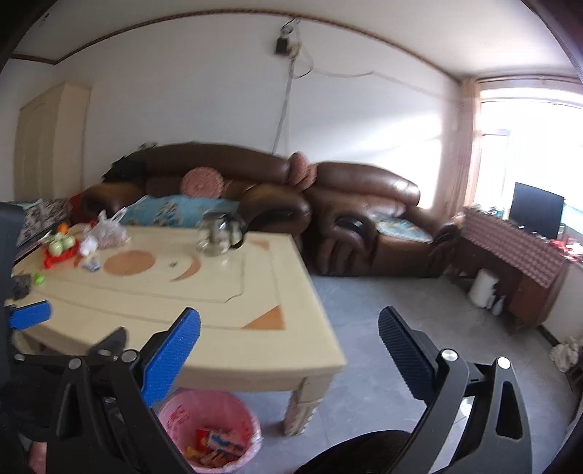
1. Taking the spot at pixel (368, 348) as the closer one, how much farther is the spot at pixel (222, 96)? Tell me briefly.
About 2.7 ft further away.
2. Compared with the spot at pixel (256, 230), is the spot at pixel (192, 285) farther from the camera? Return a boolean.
false
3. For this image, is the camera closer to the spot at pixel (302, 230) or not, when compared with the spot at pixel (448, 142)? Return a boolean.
true
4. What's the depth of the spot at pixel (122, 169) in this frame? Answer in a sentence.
The depth is 5.1 ft.
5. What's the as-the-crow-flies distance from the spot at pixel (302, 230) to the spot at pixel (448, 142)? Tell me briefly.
About 8.8 ft.
